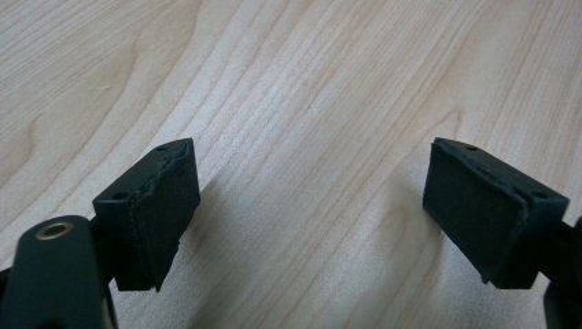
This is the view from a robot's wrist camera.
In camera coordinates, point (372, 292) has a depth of 9.1 centimeters.
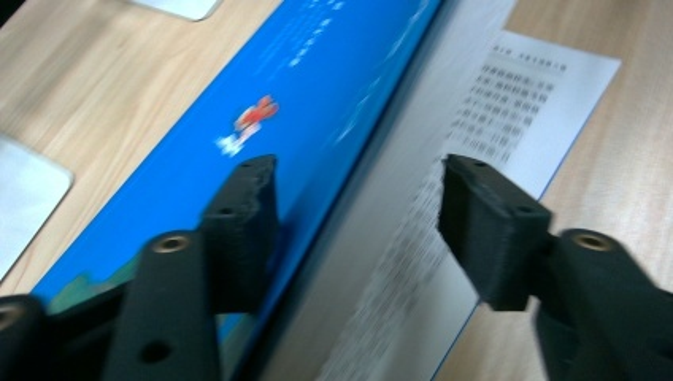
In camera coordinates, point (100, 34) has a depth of 29.1 centimeters.
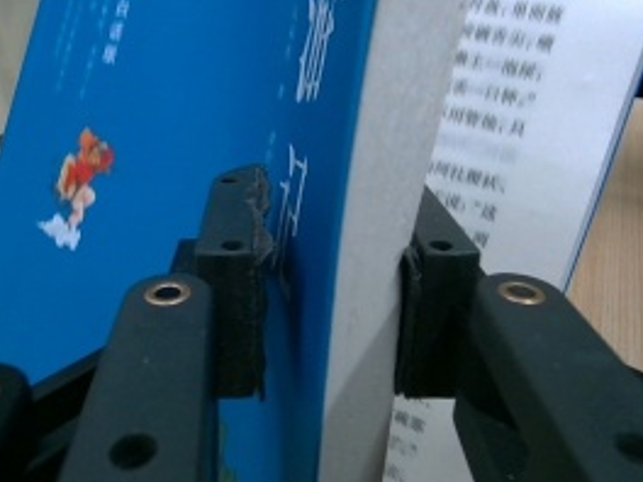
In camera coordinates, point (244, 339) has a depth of 8.3 centimeters.
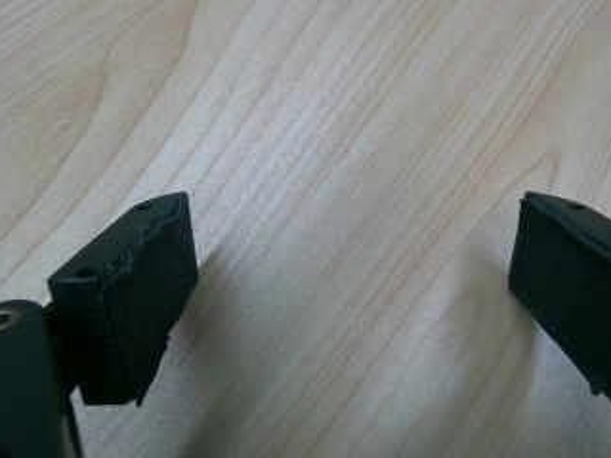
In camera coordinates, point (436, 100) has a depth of 12.4 centimeters.
